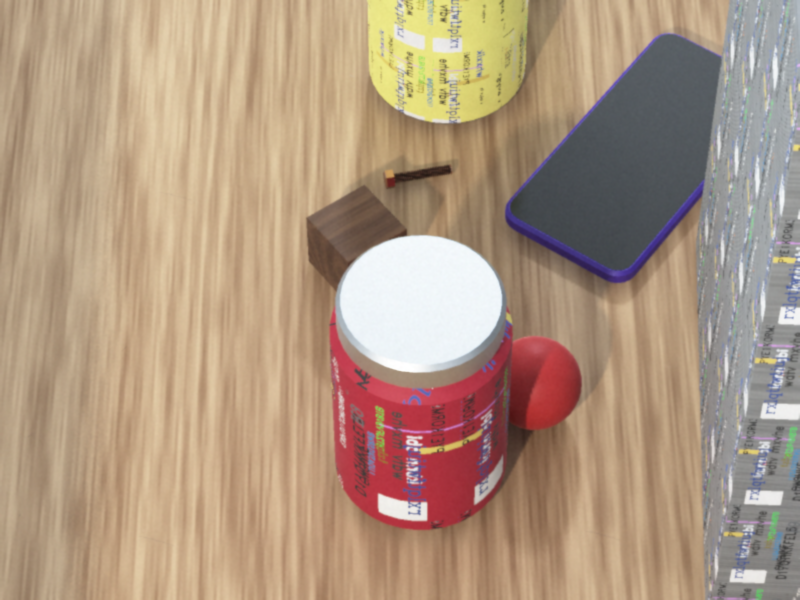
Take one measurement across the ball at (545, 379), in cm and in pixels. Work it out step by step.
Real size ≈ 3.8 cm
Edges: (543, 428), (548, 338)
Apparent size = √((548 - 543)² + (428 - 338)²) = 90 px
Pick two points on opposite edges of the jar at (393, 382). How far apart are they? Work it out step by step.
Real size ≈ 7.0 cm
Edges: (331, 382), (509, 382)
Apparent size = 509 - 331 = 178 px
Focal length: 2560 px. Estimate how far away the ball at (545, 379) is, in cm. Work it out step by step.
Distance = focal length · real size / apparent size = 2560 · 3.8 / 90 = 108.1 cm
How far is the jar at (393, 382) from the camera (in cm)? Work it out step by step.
Distance = focal length · real size / apparent size = 2560 · 7.0 / 178 = 100.7 cm
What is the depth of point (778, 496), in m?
0.95
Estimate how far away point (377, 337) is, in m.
0.98
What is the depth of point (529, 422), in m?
1.08
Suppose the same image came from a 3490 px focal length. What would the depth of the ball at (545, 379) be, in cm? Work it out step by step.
Distance = focal length · real size / apparent size = 3490 · 3.8 / 90 = 147.4 cm
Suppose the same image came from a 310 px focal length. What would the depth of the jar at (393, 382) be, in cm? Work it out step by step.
Distance = focal length · real size / apparent size = 310 · 7.0 / 178 = 12.2 cm
